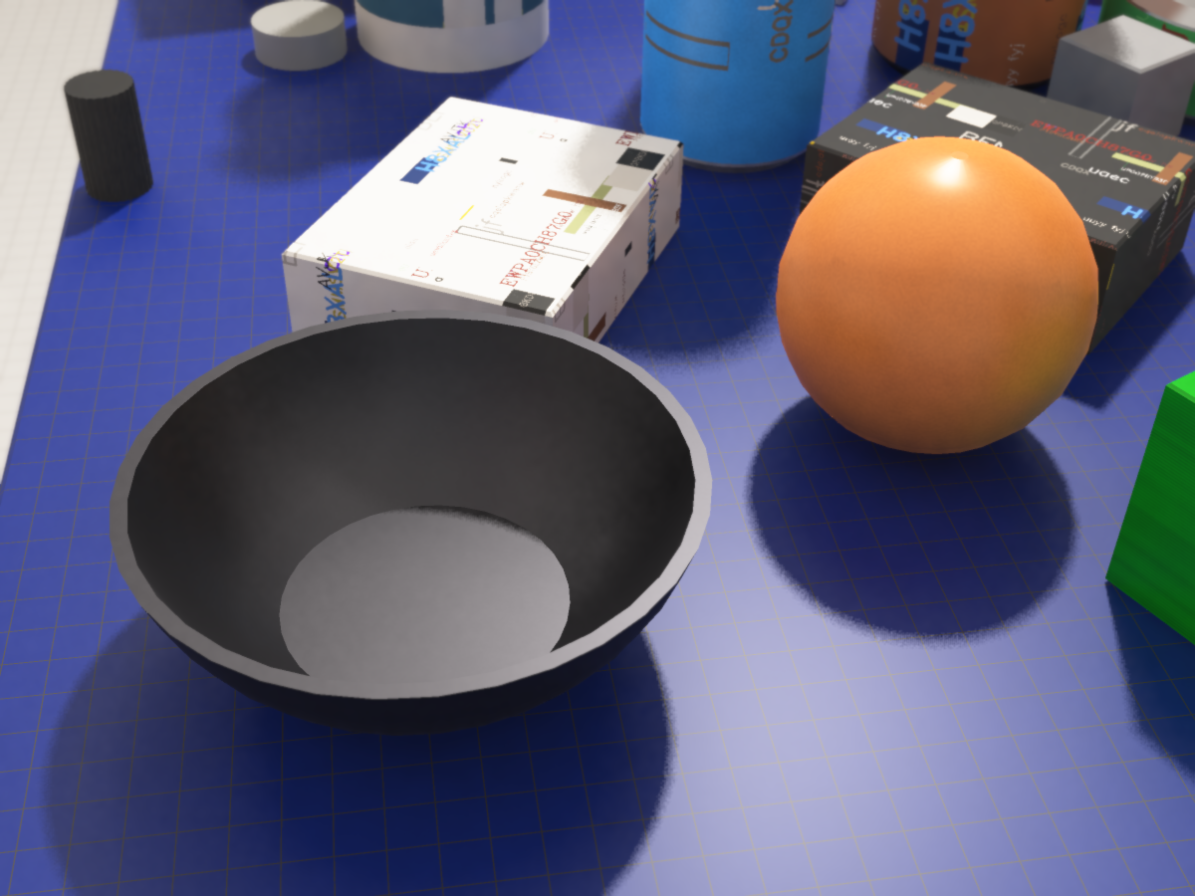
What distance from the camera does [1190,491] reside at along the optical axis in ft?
0.890

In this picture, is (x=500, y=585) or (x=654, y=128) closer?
(x=500, y=585)

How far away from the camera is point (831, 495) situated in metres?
0.317

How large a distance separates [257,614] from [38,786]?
4.8cm

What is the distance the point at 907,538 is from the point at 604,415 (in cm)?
6.8

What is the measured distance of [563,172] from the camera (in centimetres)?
37.2

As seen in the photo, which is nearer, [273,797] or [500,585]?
[273,797]

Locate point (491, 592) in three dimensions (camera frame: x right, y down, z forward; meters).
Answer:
(-0.020, 0.028, 0.287)

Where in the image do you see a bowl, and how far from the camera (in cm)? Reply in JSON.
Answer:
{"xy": [411, 517], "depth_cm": 30.4}

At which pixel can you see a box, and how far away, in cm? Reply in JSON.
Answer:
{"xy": [494, 223], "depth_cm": 35.2}

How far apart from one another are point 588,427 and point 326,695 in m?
0.094

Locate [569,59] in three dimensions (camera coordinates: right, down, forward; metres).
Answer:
(-0.009, -0.127, 0.487)

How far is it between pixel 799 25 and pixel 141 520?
0.757 ft

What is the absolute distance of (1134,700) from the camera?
273mm

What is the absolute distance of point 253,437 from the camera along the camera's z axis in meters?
0.295

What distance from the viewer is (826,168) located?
0.378 meters

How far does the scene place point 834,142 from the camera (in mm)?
377

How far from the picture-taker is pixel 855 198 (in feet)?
0.975

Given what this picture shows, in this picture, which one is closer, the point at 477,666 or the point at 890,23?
the point at 477,666
